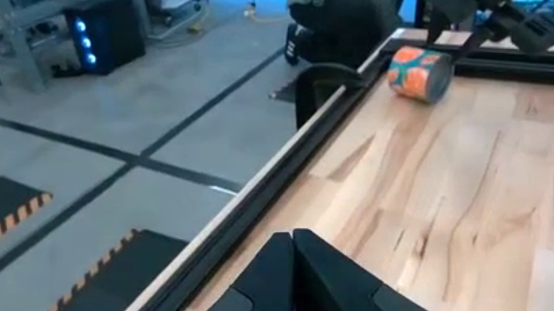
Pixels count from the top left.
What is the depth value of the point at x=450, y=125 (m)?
0.542 m.
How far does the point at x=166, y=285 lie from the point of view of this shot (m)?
0.343 m.
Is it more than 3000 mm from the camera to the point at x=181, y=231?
No.
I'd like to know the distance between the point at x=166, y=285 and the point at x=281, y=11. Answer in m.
4.173 m.
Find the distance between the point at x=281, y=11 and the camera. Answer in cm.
424.8 cm.
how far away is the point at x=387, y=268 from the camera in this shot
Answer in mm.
364 mm.
